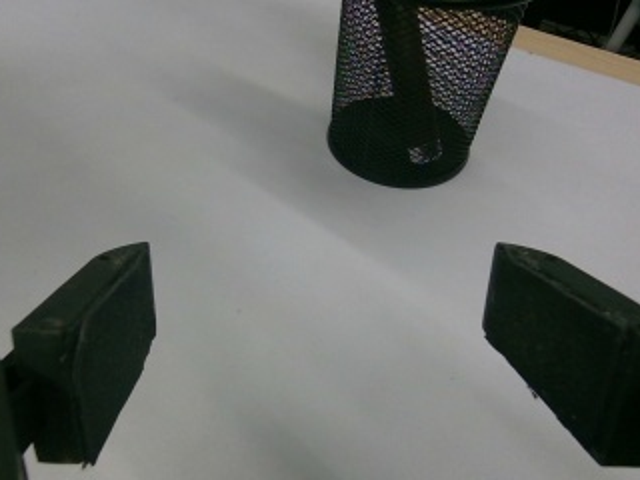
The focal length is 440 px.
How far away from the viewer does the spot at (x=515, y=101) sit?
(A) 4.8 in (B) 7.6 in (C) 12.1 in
C
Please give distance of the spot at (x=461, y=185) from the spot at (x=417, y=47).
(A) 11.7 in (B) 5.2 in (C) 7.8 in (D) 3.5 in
D
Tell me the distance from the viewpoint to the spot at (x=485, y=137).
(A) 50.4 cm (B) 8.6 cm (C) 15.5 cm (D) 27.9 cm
D
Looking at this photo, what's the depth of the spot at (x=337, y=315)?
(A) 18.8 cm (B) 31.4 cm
A
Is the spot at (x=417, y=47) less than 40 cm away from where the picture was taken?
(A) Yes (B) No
A
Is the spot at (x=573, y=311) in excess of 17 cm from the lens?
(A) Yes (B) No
B
